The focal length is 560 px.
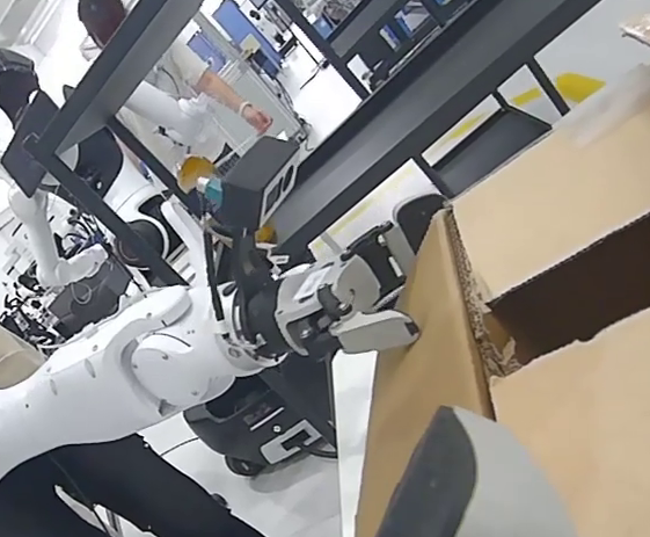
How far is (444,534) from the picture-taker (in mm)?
80

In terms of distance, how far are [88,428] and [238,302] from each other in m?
0.23

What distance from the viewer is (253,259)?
423 mm

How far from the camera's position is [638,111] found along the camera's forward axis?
1.100 ft

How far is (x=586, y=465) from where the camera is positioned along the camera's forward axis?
0.620 ft

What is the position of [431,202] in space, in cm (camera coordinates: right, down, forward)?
(6.8, -4.0, 42.7)

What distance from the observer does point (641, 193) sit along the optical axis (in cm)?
29.0

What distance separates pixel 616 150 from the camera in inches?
12.73

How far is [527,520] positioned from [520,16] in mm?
798

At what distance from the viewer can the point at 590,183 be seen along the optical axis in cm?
32.0

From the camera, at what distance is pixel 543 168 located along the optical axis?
357 millimetres

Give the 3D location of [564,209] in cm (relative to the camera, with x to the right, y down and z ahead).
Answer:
(11.3, -2.5, 31.9)

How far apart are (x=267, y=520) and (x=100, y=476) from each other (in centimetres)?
69.0

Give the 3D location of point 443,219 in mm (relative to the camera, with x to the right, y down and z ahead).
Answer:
(69, -25, 388)

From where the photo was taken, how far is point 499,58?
720mm
